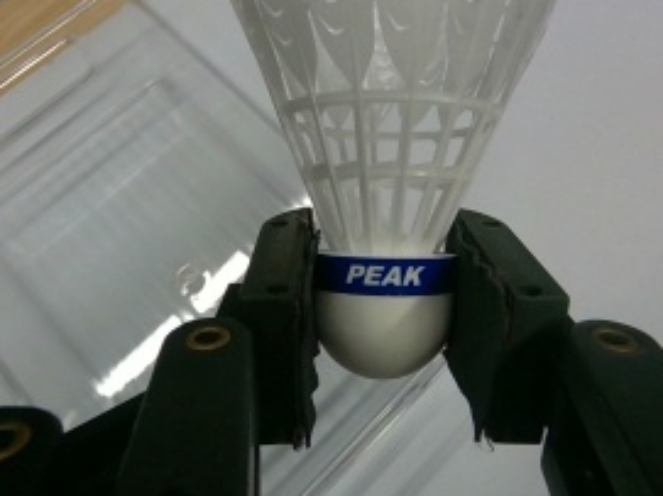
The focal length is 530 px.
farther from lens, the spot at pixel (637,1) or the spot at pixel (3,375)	The spot at pixel (637,1)
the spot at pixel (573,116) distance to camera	32.9 centimetres
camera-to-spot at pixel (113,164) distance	32.6 centimetres
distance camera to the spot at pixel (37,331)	29.6 centimetres
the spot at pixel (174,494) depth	4.9 centimetres
